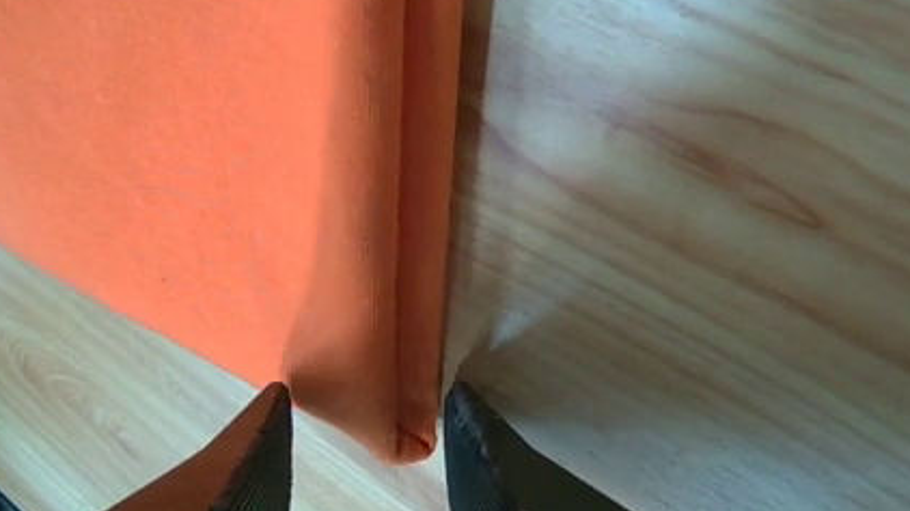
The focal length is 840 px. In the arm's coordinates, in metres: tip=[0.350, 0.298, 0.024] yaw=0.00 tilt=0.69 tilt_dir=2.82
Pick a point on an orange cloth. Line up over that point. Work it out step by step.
Orange cloth: pixel (134, 16)
Where the gripper would land: (370, 405)
Offset right in the picture ~ -0.039 m
Offset up in the picture ~ 0.063 m
Picture right, in the arm's axes = (cos(yaw), sin(yaw)) = (cos(0.00), sin(0.00)) = (1.000, 0.000)
Picture up, in the arm's axes = (-sin(yaw), cos(yaw)) = (0.000, 1.000)
Move = offset right * picture right + offset up * picture up = -0.039 * (1.000, 0.000) + 0.063 * (0.000, 1.000) = (-0.039, 0.063) m
New position = tip + move = (0.350, 0.298) + (-0.039, 0.063) = (0.311, 0.361) m
Distance to move = sqrt((-0.039)**2 + 0.063**2) = 0.074 m
Lined up before moving (within 0.02 m)? 0.074 >= 0.02, so no
